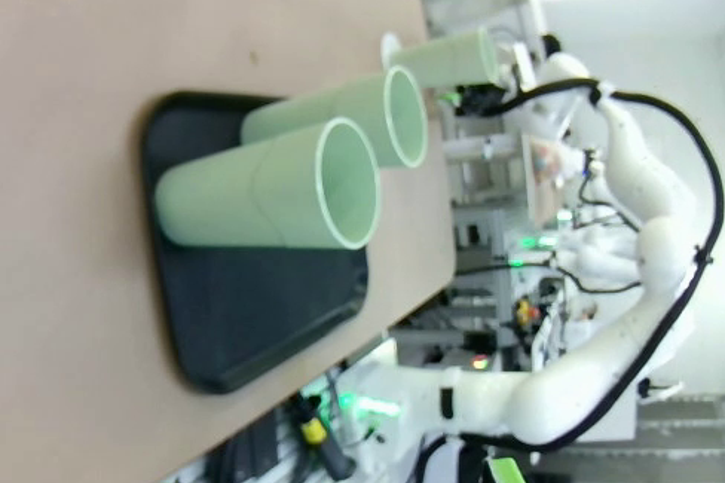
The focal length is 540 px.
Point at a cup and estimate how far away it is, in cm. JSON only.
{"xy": [299, 189], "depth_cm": 32.6}
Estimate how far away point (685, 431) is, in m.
3.867
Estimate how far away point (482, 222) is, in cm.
227.7
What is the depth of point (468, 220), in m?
2.317
